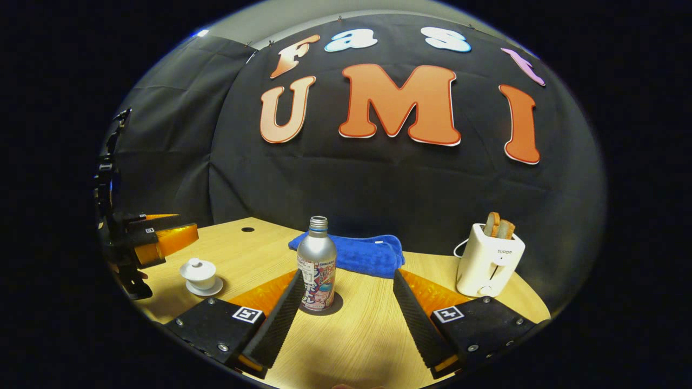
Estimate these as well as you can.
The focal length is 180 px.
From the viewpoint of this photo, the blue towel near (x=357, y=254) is 0.48 m away.
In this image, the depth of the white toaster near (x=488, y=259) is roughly 0.23 m.
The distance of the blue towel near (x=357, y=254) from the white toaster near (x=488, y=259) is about 0.35 m.
